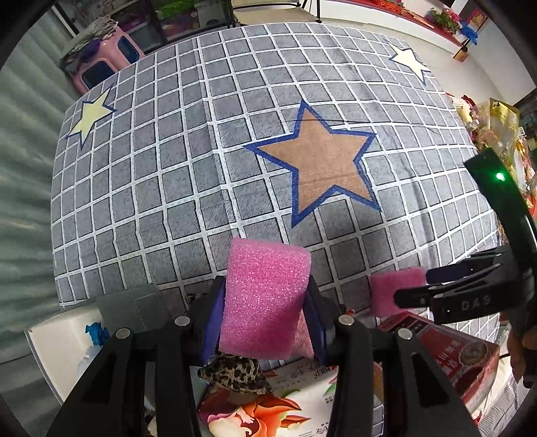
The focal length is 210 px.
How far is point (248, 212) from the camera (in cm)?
26.6
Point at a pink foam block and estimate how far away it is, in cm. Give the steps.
Position in the image: (267, 275)
Endpoints: (225, 294), (302, 306)
Apparent span = √((302 − 225)² + (306 − 294)²) = 78 px
Actual span ≈ 4.0 cm
Distance from the camera = focal length × actual span ÷ apparent span = 210 × 4.0 ÷ 78 = 10.8 cm
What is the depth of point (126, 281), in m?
0.256
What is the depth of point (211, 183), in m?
0.274
